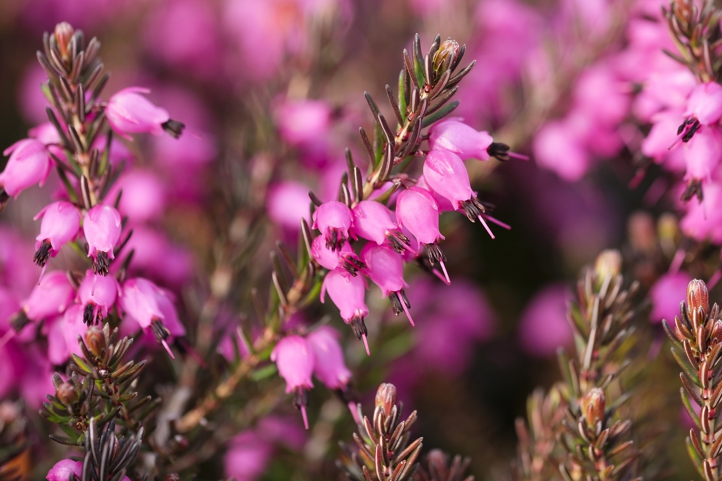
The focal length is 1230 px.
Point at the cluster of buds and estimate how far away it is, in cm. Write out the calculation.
Location: (84, 198)
Opposite edges: (68, 26), (74, 351)
Size in pixels = √((74 − 68)² + (351 − 26)²) = 325 px
Physical size ≈ 3.2 cm
Depth = focal length × physical size ÷ size in pixels = 1230 × 3.2 ÷ 325 = 12.1 cm
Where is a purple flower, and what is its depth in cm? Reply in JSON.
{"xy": [139, 114], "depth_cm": 12.4}
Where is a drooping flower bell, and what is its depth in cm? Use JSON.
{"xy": [295, 369], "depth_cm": 12.4}
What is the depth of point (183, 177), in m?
0.17
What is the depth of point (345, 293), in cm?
12.1
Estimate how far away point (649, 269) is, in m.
0.15
